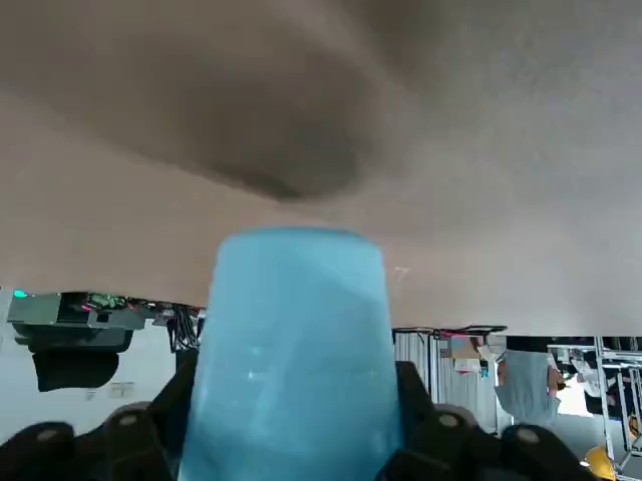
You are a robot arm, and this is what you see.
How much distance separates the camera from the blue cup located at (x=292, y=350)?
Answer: about 0.103 metres
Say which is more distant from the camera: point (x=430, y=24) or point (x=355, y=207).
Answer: point (x=355, y=207)
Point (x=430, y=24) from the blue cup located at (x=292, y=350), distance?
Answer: about 0.080 metres
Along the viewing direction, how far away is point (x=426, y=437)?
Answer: about 0.093 metres
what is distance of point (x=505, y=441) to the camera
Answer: about 0.098 metres
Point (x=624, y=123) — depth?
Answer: about 0.095 metres
